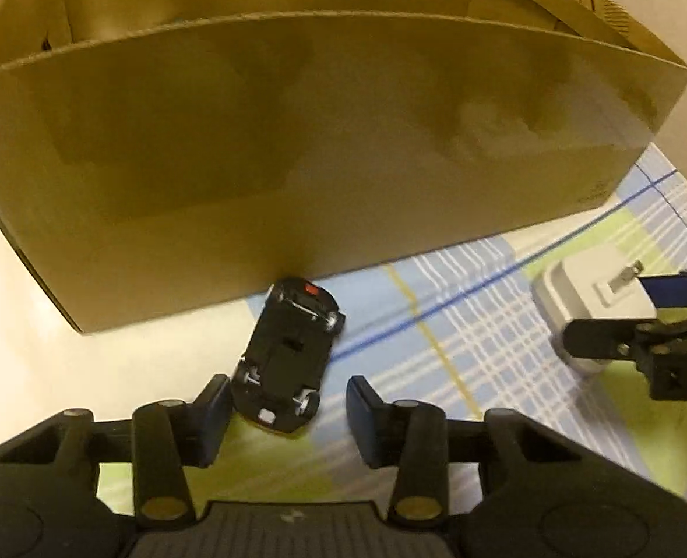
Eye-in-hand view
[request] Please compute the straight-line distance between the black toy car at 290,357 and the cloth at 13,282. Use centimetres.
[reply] 14.0 centimetres.
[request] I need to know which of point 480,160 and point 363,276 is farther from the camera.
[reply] Point 363,276.
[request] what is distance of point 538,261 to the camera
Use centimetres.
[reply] 23.1 centimetres.
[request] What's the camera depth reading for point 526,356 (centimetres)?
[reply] 19.7 centimetres.
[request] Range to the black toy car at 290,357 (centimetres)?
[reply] 15.1 centimetres.
